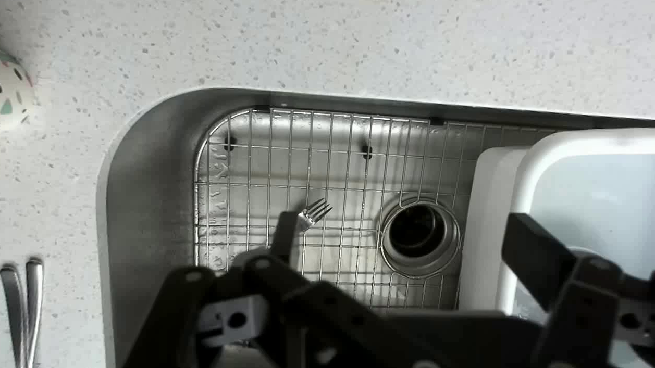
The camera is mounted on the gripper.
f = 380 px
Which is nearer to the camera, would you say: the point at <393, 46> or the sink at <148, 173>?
point at <393, 46>
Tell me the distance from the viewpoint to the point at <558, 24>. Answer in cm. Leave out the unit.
29.8
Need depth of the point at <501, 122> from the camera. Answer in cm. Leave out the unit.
53.9
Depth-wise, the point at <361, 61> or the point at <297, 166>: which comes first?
point at <361, 61>
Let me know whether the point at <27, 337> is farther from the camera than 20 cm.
Yes.
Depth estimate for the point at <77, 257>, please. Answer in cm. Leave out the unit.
30.4
